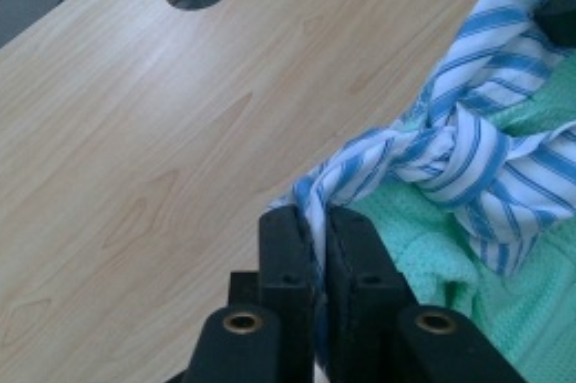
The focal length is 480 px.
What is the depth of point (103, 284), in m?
0.25
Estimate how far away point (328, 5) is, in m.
0.34
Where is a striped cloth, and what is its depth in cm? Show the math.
Pixel: (515, 182)
Opposite edges: (412, 105), (540, 231)
Apparent span = sqrt((540 - 412)^2 + (231 - 105)^2) = 180 px
Physical span ≈ 4.0 cm
Depth = focal length * physical span / apparent span = 480 * 4.0 / 180 = 10.7 cm
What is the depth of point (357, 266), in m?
0.08
